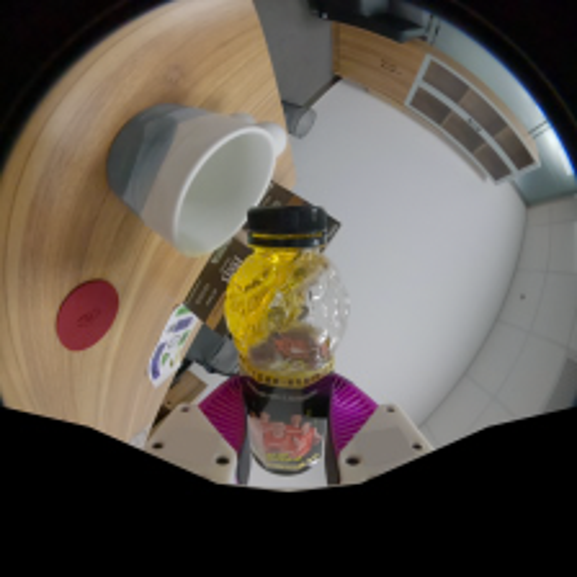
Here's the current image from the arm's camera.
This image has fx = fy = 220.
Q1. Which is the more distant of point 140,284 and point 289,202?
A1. point 289,202

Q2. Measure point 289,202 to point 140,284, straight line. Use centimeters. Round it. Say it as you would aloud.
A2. twenty-six centimetres

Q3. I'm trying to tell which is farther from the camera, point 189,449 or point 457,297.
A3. point 457,297

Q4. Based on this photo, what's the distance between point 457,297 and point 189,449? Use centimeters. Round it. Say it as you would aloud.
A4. two hundred two centimetres

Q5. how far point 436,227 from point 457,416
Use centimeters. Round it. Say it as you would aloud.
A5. one hundred sixty-four centimetres

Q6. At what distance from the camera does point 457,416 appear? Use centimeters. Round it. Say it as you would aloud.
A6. one hundred twenty-seven centimetres

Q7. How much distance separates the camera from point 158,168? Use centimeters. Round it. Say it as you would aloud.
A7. eight centimetres

